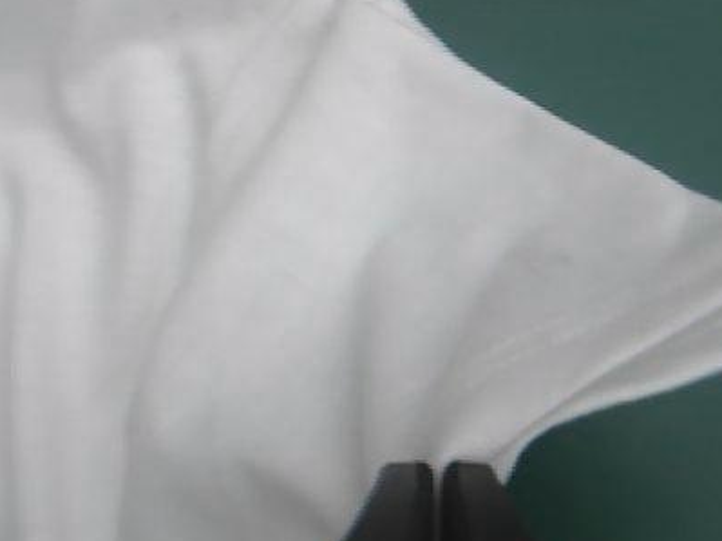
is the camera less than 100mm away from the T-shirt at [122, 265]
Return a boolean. False
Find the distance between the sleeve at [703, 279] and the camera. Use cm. Around 19.9cm
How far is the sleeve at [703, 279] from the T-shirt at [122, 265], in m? Around 0.135m
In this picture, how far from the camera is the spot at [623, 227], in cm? Around 20.4cm
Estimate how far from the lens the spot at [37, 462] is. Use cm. Around 21.0cm
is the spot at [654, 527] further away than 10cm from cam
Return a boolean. True
